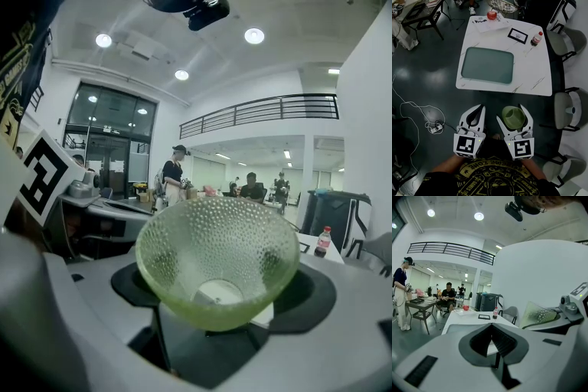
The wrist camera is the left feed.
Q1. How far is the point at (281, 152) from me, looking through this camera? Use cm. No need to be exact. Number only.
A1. 352

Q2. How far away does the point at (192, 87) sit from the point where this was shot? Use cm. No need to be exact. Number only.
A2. 410

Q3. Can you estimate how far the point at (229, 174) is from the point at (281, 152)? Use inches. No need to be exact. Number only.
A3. 170

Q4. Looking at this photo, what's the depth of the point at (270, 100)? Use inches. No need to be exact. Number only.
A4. 93

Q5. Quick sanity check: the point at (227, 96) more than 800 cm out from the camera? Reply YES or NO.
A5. NO

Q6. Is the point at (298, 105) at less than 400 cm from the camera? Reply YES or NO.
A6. YES

